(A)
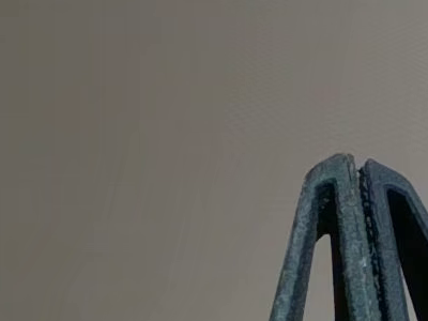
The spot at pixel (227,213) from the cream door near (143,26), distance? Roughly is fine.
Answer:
17 cm
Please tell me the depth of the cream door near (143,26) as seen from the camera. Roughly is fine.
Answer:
48 cm
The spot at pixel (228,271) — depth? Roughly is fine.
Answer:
61 cm
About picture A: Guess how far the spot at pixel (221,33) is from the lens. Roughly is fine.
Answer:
48 cm
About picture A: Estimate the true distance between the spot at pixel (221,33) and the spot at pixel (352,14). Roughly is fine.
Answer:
9 cm
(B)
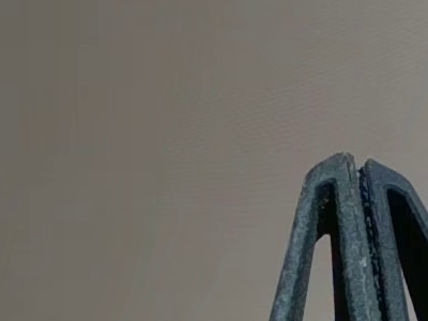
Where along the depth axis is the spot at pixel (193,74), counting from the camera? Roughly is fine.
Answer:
49 cm
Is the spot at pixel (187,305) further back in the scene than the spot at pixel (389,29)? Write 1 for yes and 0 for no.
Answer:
1
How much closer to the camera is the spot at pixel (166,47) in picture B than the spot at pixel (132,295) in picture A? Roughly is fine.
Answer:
16 cm
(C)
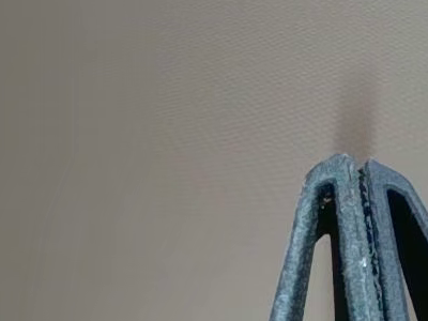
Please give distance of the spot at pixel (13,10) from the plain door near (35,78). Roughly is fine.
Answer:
5 cm
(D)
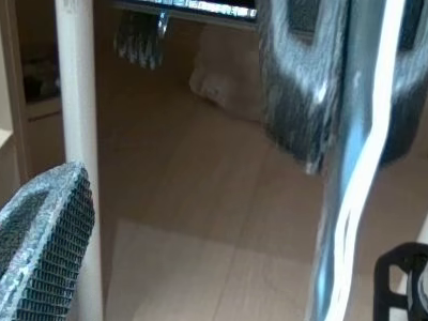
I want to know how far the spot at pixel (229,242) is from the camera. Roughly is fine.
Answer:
137 cm
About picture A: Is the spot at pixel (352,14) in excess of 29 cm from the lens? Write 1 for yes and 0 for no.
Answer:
1
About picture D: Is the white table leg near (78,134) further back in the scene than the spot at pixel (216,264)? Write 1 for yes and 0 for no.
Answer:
0
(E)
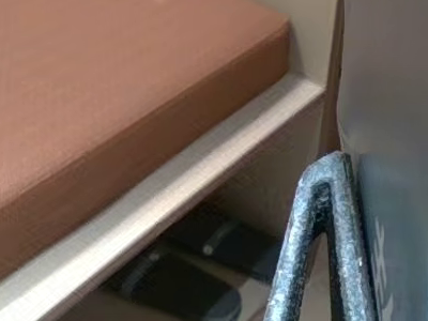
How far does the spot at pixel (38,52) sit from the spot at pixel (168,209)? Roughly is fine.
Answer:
24 cm
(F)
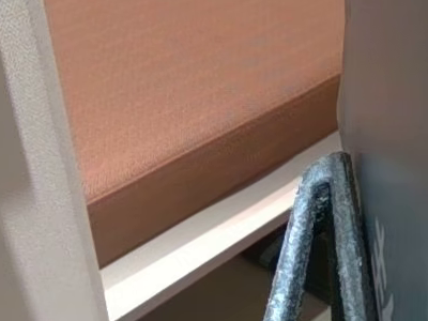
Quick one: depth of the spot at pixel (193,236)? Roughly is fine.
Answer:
71 cm
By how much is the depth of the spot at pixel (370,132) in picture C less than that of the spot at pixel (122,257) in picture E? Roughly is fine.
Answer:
23 cm
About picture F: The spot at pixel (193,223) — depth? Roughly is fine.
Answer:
73 cm
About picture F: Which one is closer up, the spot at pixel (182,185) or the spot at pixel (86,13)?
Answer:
The spot at pixel (182,185)
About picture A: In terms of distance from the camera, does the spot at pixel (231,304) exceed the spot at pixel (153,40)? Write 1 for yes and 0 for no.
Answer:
1
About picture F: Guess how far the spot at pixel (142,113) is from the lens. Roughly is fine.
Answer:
72 cm
